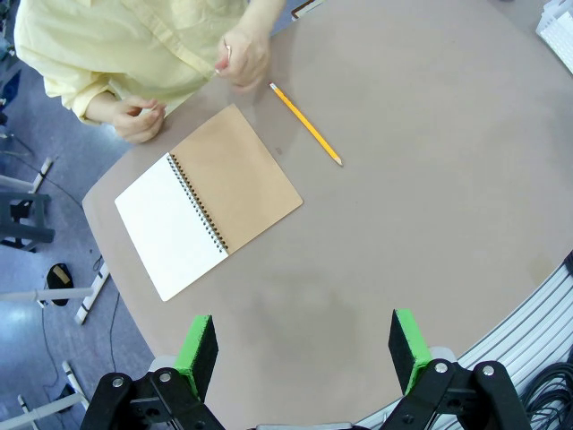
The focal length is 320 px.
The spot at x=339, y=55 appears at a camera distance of 47.7 cm.
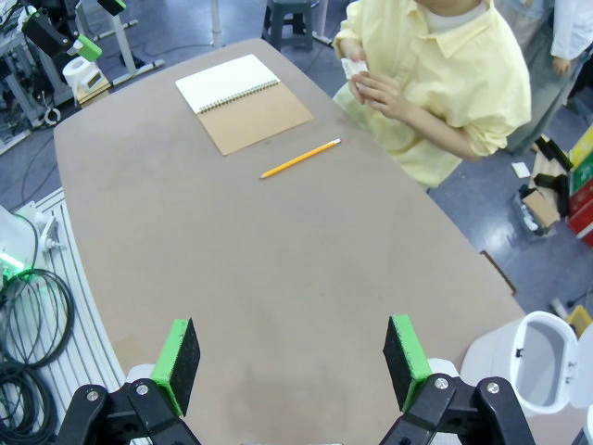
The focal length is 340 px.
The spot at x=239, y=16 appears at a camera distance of 250.7 cm.
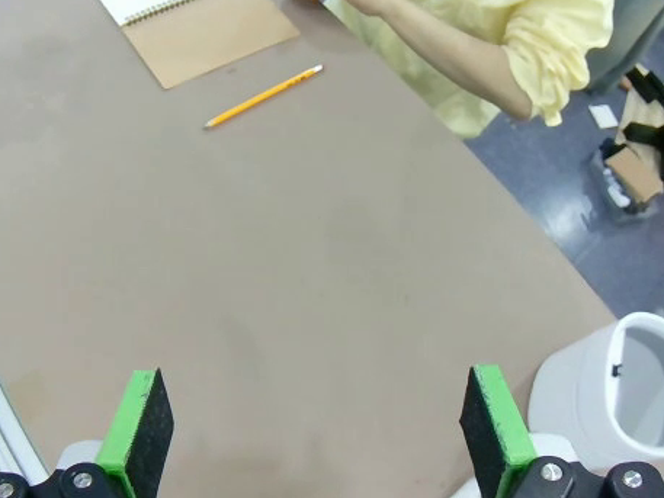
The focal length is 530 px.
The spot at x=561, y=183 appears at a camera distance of 187.4 cm.
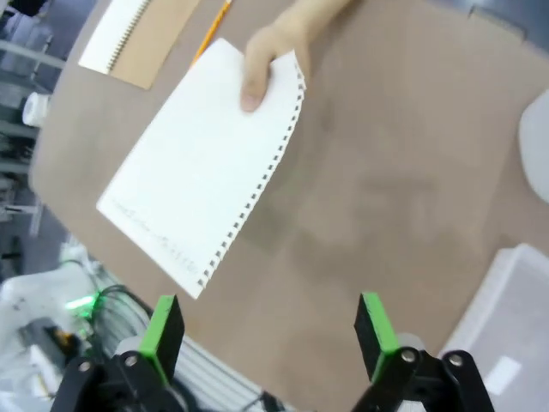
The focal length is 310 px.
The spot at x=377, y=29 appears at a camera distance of 34.0 cm.
